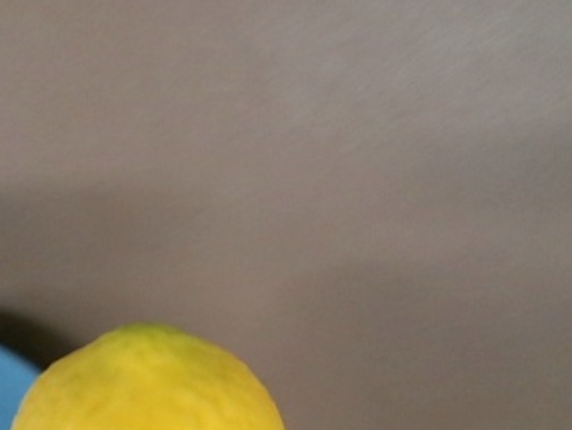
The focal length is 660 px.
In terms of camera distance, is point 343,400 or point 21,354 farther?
point 343,400

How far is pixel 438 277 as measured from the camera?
26.7cm

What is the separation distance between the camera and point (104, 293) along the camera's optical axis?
0.246 meters

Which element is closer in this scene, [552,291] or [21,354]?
[21,354]

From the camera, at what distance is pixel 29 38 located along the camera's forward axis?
23.2 cm

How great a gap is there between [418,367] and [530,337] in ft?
0.154

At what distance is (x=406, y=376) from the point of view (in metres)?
0.270

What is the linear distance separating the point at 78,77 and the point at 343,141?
0.101 meters

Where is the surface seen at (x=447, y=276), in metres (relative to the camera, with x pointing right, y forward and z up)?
(0.063, 0.267, -0.024)

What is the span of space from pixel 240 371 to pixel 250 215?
13.0cm

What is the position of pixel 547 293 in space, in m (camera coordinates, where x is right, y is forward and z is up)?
(0.103, 0.275, -0.032)

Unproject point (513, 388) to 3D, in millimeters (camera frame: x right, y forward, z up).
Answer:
(92, 277, -71)

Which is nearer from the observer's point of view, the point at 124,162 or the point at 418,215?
the point at 124,162

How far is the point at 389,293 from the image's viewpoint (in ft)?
0.868

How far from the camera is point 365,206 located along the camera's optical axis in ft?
0.850

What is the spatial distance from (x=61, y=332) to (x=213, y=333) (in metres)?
0.059

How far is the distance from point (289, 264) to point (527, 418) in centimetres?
12.0

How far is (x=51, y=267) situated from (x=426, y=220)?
14.6cm

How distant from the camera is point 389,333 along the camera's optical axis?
266 millimetres

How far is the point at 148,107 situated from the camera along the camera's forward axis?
0.242m

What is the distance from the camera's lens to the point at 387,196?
260mm
